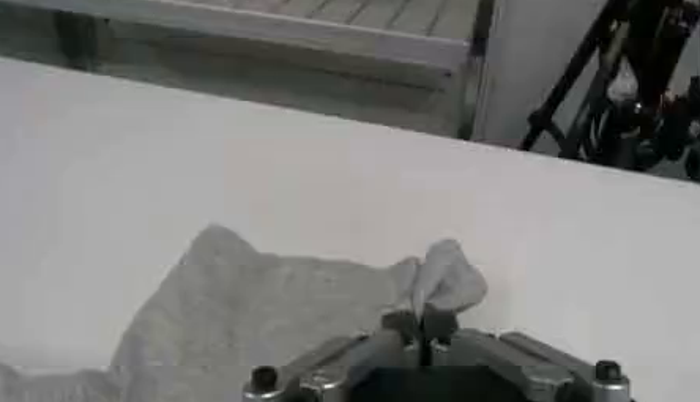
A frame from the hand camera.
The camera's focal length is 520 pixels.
> Let me know the depth of the spot at pixel (543, 18).
Somewhere near 100.8 cm.
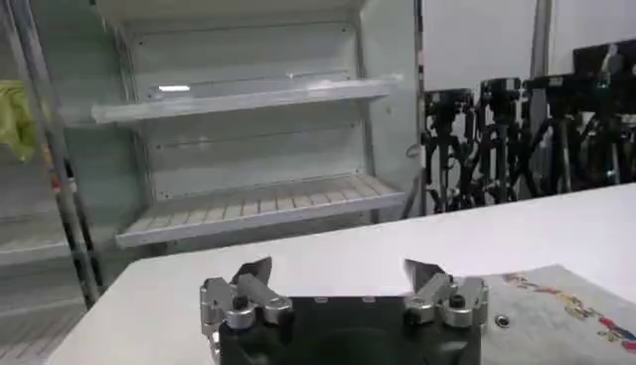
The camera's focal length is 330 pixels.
> Let me know the depth of the spot at pixel (268, 120).
Somewhere near 133.9 cm.
